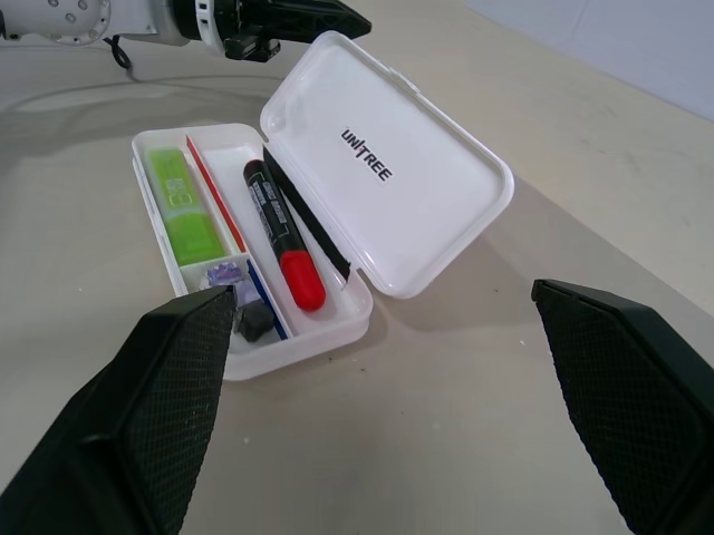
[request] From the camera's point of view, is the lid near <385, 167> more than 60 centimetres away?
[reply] no
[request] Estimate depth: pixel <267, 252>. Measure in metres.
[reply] 0.273
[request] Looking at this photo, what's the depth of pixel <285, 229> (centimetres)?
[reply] 26.2
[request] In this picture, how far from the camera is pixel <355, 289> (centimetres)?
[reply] 25.2
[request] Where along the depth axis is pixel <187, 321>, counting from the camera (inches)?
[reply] 2.9
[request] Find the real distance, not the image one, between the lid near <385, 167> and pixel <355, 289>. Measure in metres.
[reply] 0.073
